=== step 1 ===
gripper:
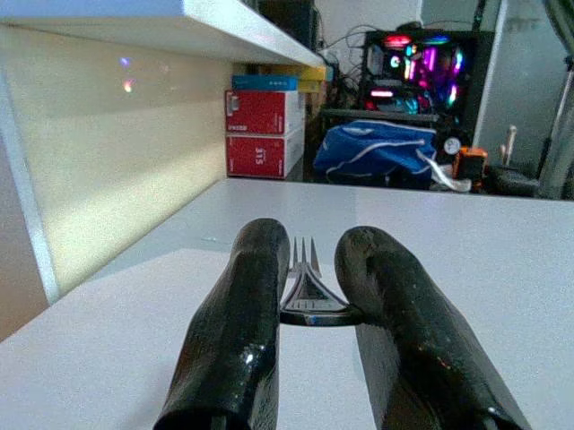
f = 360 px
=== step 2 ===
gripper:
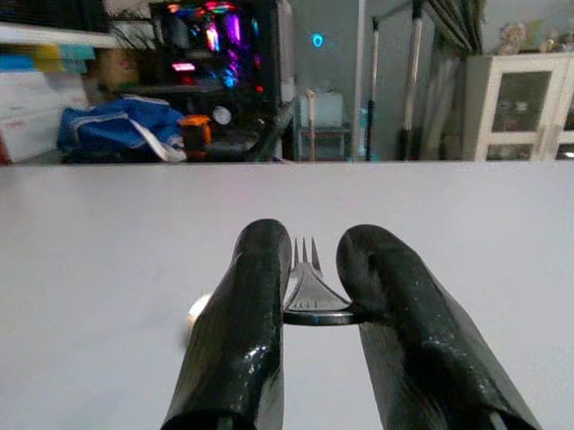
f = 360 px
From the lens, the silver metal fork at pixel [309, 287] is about 4 inches away.
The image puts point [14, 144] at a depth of 36 inches.
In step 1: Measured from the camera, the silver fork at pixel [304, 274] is 4 inches away.
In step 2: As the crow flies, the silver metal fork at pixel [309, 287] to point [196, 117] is 34 inches.
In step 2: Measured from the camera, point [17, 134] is 36 inches away.
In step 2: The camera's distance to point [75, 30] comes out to 42 inches.
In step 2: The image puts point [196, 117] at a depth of 35 inches.
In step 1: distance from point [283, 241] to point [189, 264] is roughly 16 inches
